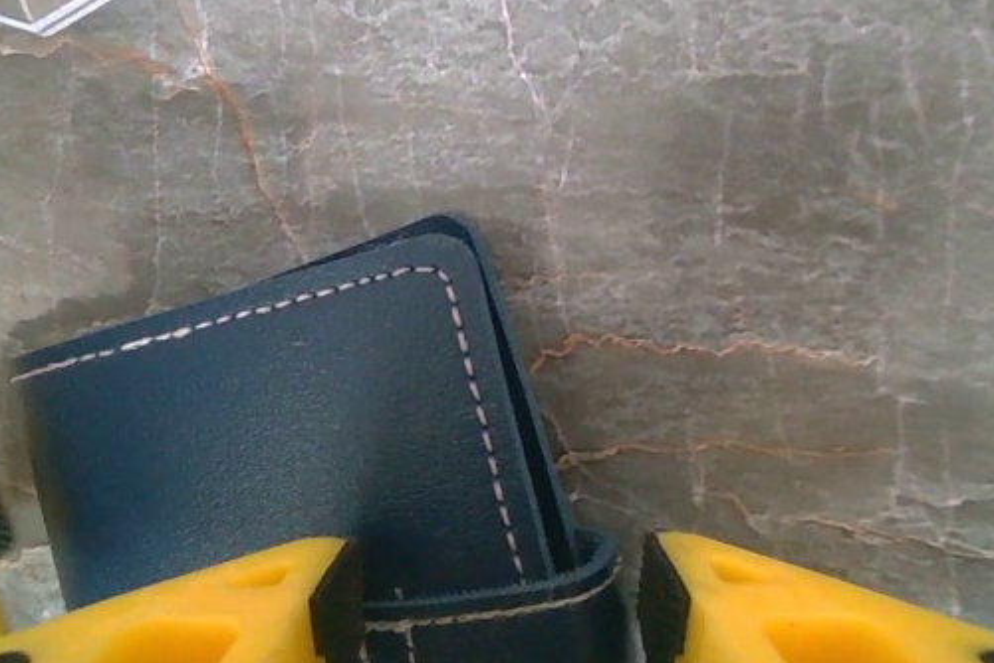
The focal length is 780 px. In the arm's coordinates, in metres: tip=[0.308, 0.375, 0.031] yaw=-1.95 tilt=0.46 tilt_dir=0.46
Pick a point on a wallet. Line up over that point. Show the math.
Wallet: at (344, 396)
Going straight down, the gripper lands at: (503, 567)
Gap right in the image: about -0.019 m
Gap up in the image: about 0.020 m
Image right, in the arm's axes = (cos(yaw), sin(yaw)) = (cos(-1.95), sin(-1.95)) = (-0.370, -0.929)
Image up, in the arm's axes = (-sin(yaw), cos(yaw)) = (0.929, -0.370)
Move = gap right * image right + gap up * image up = -0.019 * (-0.370, -0.929) + 0.020 * (0.929, -0.370) = (0.026, 0.010) m
Goal = tip + move = (0.308, 0.375) + (0.026, 0.010) = (0.334, 0.385) m
Distance to move = sqrt(0.026^2 + 0.010^2) = 0.028 m
Lined up before the move (within 0.02 m)? 0.028 >= 0.02, so no
